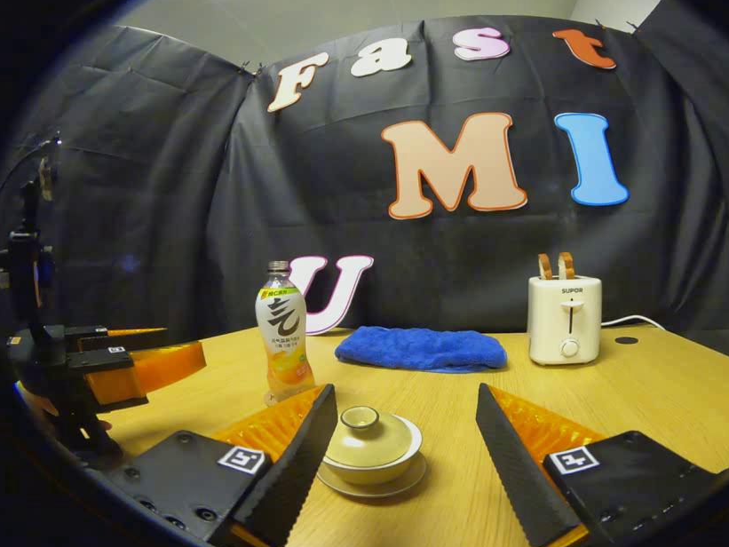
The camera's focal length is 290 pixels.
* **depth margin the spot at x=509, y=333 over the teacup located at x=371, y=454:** 48.5 centimetres
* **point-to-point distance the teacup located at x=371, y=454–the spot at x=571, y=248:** 67.2 centimetres
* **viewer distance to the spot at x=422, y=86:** 74.3 centimetres
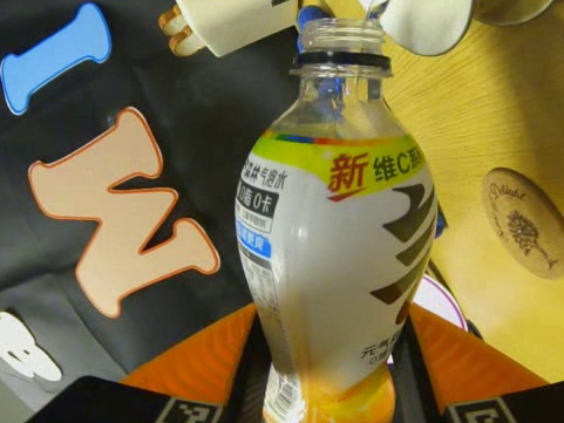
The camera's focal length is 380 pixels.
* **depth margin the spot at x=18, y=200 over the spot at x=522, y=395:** 62.0 centimetres
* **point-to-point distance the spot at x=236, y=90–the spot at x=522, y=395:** 66.5 centimetres
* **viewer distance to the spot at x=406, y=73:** 27.7 centimetres
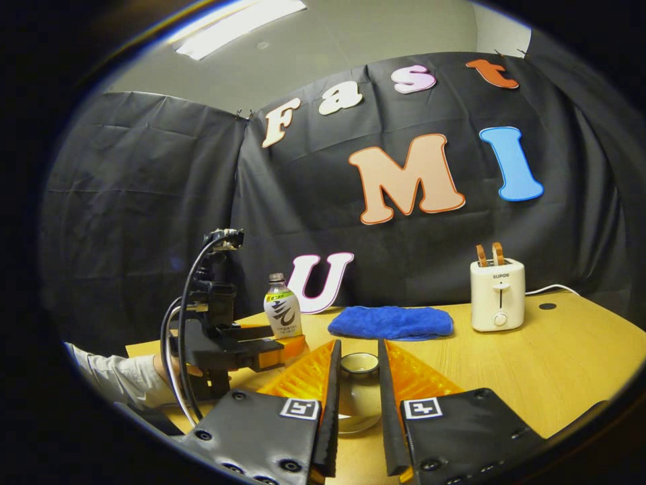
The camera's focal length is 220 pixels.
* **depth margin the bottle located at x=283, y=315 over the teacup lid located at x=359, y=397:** 25.9 centimetres
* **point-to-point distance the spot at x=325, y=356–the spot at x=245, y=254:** 110.2 centimetres
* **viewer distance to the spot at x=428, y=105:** 64.6 centimetres
